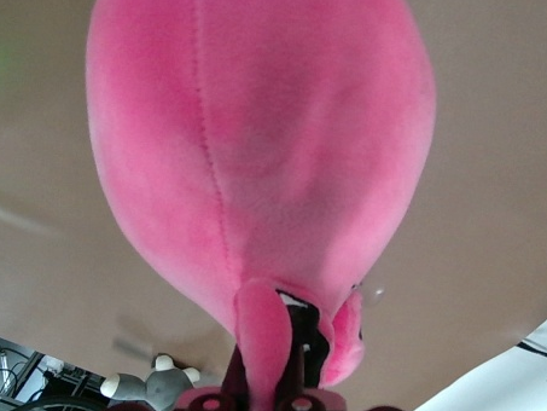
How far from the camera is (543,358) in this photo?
2.587 feet

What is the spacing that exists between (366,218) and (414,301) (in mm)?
638

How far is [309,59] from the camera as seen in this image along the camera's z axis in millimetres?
169

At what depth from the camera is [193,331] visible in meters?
0.972

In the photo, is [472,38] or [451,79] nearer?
[472,38]

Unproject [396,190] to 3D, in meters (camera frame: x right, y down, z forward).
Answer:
(0.049, -0.006, 0.184)

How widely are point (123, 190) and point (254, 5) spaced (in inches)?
3.20

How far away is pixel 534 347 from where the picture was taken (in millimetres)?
774

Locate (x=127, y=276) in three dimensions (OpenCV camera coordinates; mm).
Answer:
(-277, 135, 902)

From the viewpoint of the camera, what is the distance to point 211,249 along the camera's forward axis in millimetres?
158

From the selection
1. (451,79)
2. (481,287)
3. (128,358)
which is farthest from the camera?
(128,358)

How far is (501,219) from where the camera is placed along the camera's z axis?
0.609m

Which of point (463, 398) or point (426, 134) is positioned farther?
point (463, 398)

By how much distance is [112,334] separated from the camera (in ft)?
3.516

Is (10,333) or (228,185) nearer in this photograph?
(228,185)

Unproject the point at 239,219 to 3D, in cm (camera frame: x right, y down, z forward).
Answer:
(-1.1, 0.5, 15.9)

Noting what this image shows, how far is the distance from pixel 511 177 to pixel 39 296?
3.164ft

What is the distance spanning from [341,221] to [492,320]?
694 mm

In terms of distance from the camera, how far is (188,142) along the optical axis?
0.161m

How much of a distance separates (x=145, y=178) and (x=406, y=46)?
11.4 cm

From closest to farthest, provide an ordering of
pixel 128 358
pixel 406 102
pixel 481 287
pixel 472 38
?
1. pixel 406 102
2. pixel 472 38
3. pixel 481 287
4. pixel 128 358

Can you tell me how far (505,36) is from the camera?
0.458 meters

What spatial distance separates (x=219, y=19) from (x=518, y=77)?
1.406 feet
